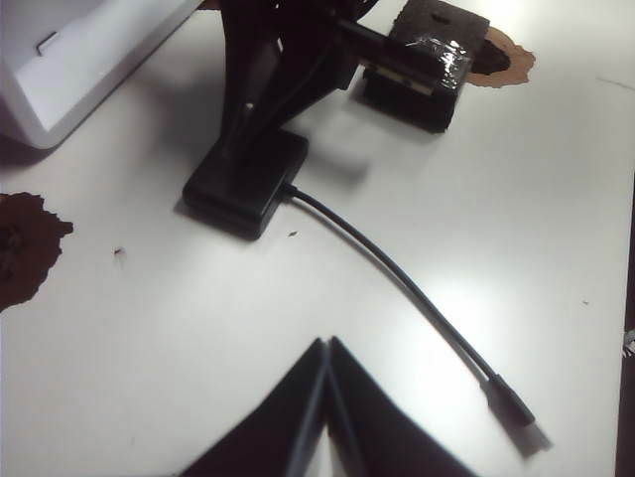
Compared with the point at (343, 403), the point at (219, 200) is farther from the lens by 0.178 m.
Straight-line distance, the point at (601, 168) to the point at (343, 403): 0.326 m.
Measured from the camera, the point at (66, 24) is 0.304 m away.
